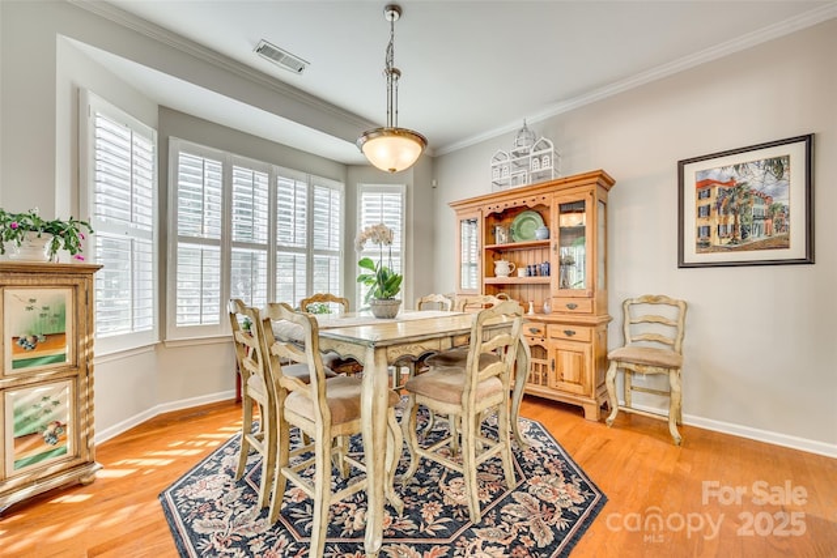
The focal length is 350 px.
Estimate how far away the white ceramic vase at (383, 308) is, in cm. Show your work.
Opposite edges: (369, 308), (400, 307)
Real span ≈ 20.8 cm
Span in the image = sqrt((400 - 369)^2 + (308 - 307)^2) = 31 px
Depth = focal length * real span / span in the image = 350 * 20.8 / 31 = 234.8 cm
